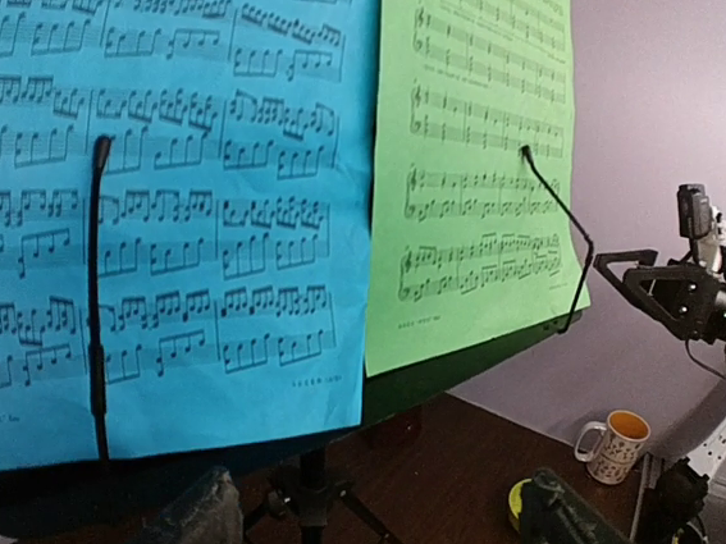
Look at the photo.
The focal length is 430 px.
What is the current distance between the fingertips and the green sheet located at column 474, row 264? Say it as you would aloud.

nineteen centimetres

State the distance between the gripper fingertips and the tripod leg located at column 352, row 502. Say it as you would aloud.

thirty-one centimetres

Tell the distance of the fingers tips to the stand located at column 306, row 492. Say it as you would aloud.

twenty-five centimetres

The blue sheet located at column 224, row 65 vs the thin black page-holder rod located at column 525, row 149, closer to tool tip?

the blue sheet

